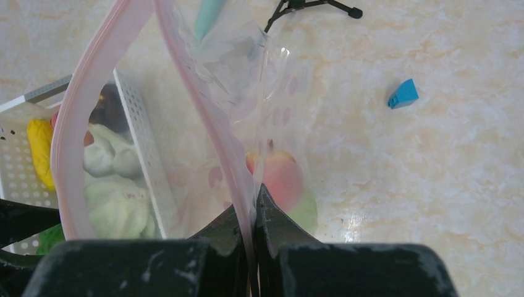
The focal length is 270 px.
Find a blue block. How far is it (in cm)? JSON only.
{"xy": [405, 96], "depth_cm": 38.5}
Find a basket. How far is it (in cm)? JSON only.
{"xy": [22, 189], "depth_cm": 39.5}
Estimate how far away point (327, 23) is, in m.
0.450
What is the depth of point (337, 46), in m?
0.441
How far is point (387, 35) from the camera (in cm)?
43.5
